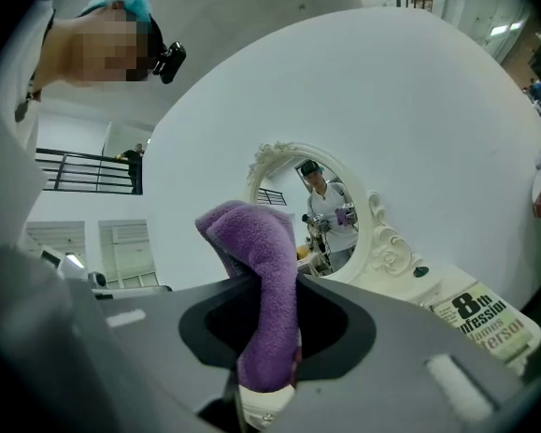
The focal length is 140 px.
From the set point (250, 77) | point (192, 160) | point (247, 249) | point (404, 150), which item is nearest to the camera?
point (247, 249)

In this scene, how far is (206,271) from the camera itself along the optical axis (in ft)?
3.299

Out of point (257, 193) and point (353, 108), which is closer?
point (353, 108)

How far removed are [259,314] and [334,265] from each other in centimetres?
57.4

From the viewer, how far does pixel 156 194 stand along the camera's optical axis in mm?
1519

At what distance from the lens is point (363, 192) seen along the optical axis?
0.448m

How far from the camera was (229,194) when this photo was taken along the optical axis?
801mm

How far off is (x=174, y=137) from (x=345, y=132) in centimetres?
168.7

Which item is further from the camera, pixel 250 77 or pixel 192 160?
pixel 192 160

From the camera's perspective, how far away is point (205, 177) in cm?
92.8

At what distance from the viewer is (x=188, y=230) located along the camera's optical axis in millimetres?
1097

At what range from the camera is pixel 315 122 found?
1.722ft

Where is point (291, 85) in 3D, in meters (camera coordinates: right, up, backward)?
(0.099, 0.696, -0.572)

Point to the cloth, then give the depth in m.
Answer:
(264,290), 0.096 m

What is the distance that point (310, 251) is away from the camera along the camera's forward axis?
2.064ft

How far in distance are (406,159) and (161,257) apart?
2331 mm

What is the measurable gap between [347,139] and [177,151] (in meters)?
1.463

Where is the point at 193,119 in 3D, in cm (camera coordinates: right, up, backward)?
(-72.7, 88.5, -106.1)

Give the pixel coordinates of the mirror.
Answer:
[324, 219]
